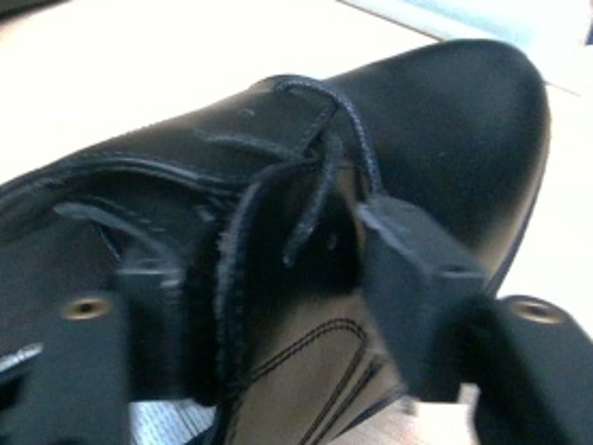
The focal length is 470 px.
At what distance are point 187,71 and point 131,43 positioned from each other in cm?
3.7

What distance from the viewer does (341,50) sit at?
0.253 metres

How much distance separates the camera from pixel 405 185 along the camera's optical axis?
0.382ft

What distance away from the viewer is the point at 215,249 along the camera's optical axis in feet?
0.242

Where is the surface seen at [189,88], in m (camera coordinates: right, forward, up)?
(-0.054, 0.229, 0.068)

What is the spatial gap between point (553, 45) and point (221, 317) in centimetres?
27.3

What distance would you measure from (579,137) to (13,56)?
0.288 metres

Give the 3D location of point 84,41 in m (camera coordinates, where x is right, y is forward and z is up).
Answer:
(-0.114, 0.235, 0.098)

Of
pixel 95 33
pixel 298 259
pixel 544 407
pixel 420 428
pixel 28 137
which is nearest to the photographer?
pixel 544 407

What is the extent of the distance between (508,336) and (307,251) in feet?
0.108

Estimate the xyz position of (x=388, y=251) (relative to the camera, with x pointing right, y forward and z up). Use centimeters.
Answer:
(1.6, 8.8, -0.5)

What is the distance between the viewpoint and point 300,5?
0.265 meters

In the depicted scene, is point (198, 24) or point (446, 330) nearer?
point (446, 330)

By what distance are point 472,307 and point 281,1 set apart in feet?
0.782

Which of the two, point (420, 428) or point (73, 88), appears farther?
point (73, 88)

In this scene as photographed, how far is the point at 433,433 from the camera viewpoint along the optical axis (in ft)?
0.559

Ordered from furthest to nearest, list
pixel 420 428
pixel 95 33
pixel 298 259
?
pixel 95 33 > pixel 420 428 > pixel 298 259

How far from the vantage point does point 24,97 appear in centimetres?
21.4

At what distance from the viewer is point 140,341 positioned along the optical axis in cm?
7.3

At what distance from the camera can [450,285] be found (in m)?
0.075

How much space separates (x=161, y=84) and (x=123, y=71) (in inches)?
0.88

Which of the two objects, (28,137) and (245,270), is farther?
(28,137)

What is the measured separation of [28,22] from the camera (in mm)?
236
